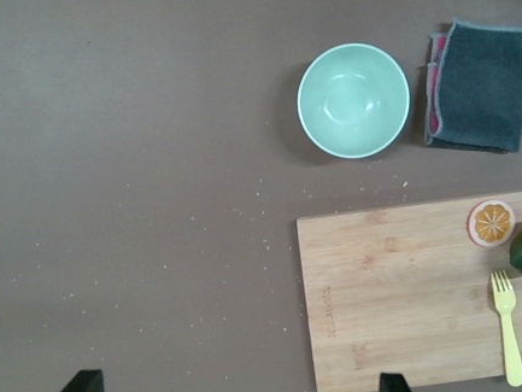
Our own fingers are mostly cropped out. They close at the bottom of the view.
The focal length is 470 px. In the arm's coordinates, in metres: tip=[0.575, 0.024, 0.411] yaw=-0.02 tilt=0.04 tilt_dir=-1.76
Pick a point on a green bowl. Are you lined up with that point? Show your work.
Green bowl: pixel (352, 92)
Spot straight below the gripper: (266, 210)
Error right in the picture ≈ 0.100 m
Error up in the picture ≈ 0.138 m
Picture right, in the arm's axes = (cos(yaw), sin(yaw)) = (cos(-0.02), sin(-0.02)) = (1.000, -0.020)
Picture up, in the arm's axes = (-sin(yaw), cos(yaw)) = (0.020, 1.000)
Move = error right * picture right + error up * picture up = 0.100 * (1.000, -0.020) + 0.138 * (0.020, 1.000) = (0.103, 0.136) m
Target = tip + move = (0.575, 0.024) + (0.103, 0.136) = (0.678, 0.160) m
Distance to move = sqrt(0.103^2 + 0.136^2) = 0.171 m
Lined up (within 0.02 m)? 0.171 >= 0.02, so no
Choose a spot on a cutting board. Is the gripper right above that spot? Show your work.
Cutting board: pixel (398, 285)
Spot straight below the gripper: (266, 210)
Error right in the picture ≈ 0.162 m
Error up in the picture ≈ -0.094 m
Picture right, in the arm's axes = (cos(yaw), sin(yaw)) = (cos(-0.02), sin(-0.02)) = (1.000, -0.020)
Picture up, in the arm's axes = (-sin(yaw), cos(yaw)) = (0.020, 1.000)
Move = error right * picture right + error up * picture up = 0.162 * (1.000, -0.020) + (-0.094) * (0.020, 1.000) = (0.160, -0.097) m
Target = tip + move = (0.575, 0.024) + (0.160, -0.097) = (0.735, -0.073) m
Distance to move = sqrt(0.160^2 + (-0.097)^2) = 0.187 m
Lined up (within 0.02 m)? 0.187 >= 0.02, so no
